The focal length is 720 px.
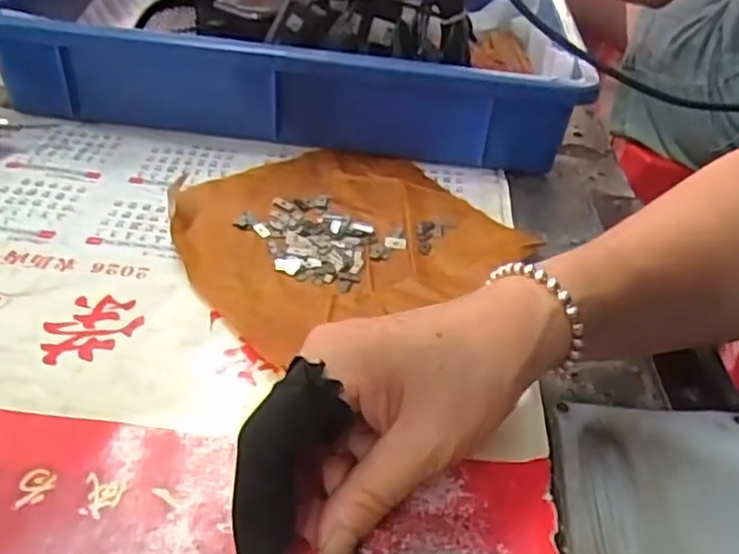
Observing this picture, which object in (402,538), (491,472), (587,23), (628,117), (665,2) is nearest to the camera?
(402,538)

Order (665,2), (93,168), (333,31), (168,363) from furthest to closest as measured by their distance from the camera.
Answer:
(665,2) → (333,31) → (93,168) → (168,363)

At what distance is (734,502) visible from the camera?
30.0cm

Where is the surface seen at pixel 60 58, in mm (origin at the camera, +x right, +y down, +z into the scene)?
(-217, -153, 504)

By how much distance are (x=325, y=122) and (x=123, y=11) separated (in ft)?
1.079

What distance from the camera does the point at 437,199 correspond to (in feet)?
1.583

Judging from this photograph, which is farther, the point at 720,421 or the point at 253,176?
the point at 253,176

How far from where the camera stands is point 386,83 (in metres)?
0.477

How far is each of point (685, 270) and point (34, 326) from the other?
0.309m

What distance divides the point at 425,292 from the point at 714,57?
635mm

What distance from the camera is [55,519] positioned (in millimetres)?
276

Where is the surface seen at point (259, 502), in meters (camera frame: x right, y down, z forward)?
(-0.037, 0.076, 0.244)

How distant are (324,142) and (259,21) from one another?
151mm

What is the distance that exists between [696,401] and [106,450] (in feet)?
0.899

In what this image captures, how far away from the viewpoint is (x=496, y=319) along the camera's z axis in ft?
0.903

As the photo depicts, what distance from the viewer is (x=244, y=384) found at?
1.113 feet

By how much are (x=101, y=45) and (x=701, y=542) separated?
46.0 centimetres

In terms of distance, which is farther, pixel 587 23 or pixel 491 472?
pixel 587 23

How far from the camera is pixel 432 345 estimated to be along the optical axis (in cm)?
25.8

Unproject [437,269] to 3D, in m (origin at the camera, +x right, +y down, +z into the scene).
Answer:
(0.040, -0.004, 0.421)

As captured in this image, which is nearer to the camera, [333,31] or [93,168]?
[93,168]

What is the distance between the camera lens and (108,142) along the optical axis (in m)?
0.520

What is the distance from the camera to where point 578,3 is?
40.24 inches
